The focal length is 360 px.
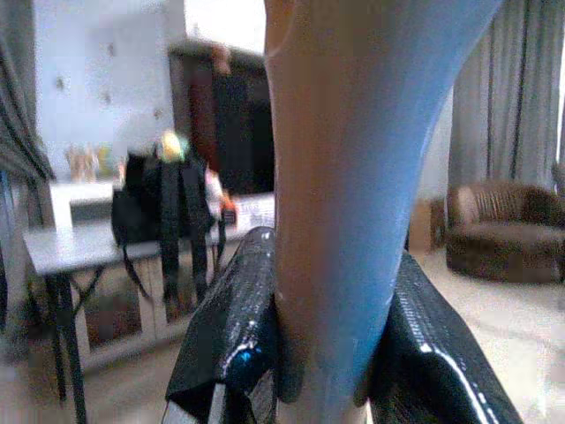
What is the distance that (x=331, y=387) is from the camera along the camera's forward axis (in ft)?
0.213

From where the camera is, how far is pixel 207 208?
1.037 meters

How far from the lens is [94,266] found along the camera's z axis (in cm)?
87.0

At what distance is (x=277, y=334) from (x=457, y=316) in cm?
3.2

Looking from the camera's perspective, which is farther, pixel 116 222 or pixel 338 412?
pixel 116 222

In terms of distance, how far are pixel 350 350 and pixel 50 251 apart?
1105 mm

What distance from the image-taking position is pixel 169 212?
92.5cm

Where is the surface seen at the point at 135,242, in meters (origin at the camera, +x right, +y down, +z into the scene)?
(-0.399, 0.074, 0.952)

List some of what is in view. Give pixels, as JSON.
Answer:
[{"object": "broom handle", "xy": [353, 177]}]

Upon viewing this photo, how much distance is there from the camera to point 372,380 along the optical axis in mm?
65

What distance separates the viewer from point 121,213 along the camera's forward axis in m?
0.947

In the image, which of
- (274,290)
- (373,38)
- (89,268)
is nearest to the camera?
(373,38)

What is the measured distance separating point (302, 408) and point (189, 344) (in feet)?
0.087

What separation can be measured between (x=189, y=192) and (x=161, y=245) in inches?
6.18

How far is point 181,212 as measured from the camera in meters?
0.953

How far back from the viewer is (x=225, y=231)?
1.062m

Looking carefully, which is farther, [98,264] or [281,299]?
[98,264]

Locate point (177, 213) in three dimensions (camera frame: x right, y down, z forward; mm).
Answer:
(-283, -2, 941)
